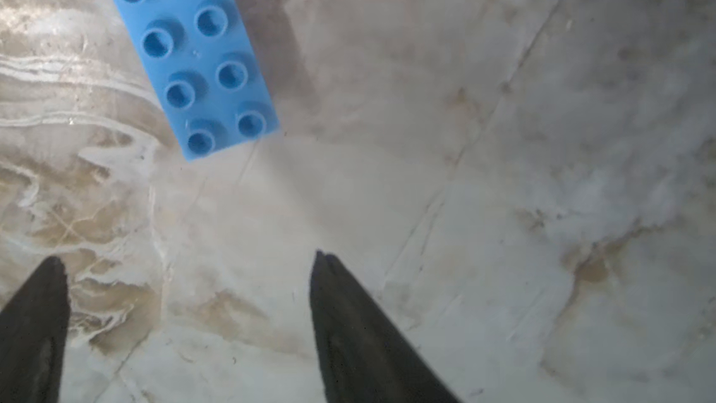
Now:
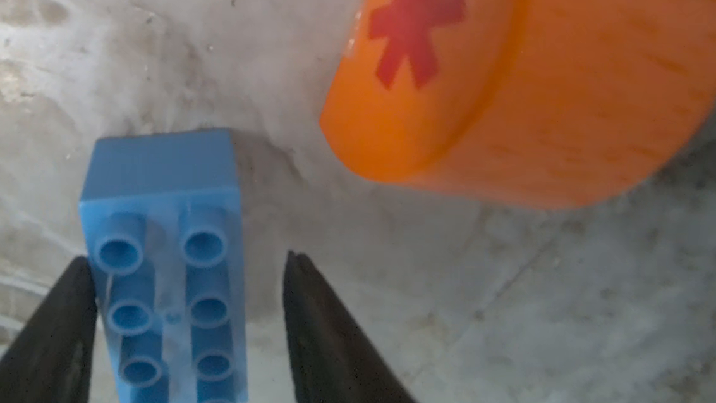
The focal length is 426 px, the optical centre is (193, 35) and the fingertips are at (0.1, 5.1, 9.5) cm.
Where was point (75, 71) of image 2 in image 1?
out of view
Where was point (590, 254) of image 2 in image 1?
[600, 13]
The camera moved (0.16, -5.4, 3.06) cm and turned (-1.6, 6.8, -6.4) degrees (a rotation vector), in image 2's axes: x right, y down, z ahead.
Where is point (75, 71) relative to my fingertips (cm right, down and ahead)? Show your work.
In image 1: out of view, so can't triangulate
Depth: about 9.3 cm
Right of the camera = (x - centre x) * depth / focal length = (75 - 193) * 9.3 / 426 = -2.6 cm
Down from the camera = (y - centre y) * depth / focal length = (71 - 35) * 9.3 / 426 = 0.8 cm
Offset = (right, down, depth) - fingertips = (-2.6, 0.8, 9.3) - (0.1, 5.1, 9.5) = (-2.7, -4.3, -0.2) cm
Between the fingers? no
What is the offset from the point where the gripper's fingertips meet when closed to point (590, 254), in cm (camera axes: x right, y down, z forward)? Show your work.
In image 1: (600, 13)
Lens distortion: small, but non-square pixels can throw off triangulation
Depth: about 11.9 cm
Right of the camera: about 11.1 cm
Down from the camera: about 5.7 cm
Offset = (right, down, depth) - fingertips = (11.1, 5.7, 11.9) - (0.1, 5.1, 9.5) = (11.0, 0.6, 2.4) cm
Between the fingers? no
